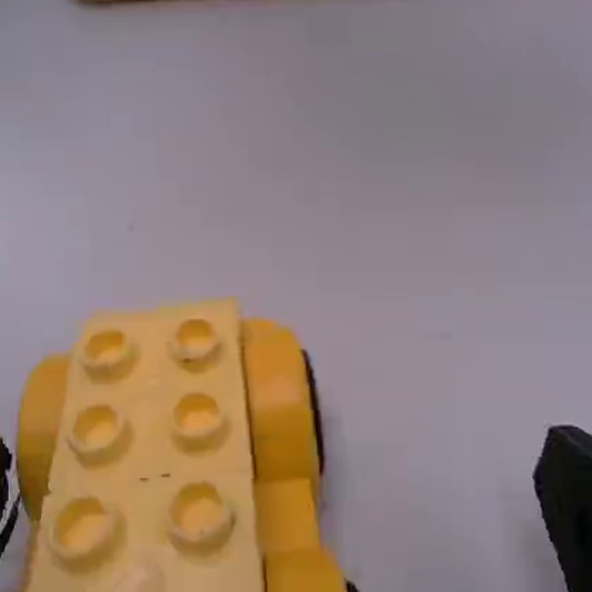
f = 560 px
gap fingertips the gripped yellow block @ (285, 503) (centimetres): 1
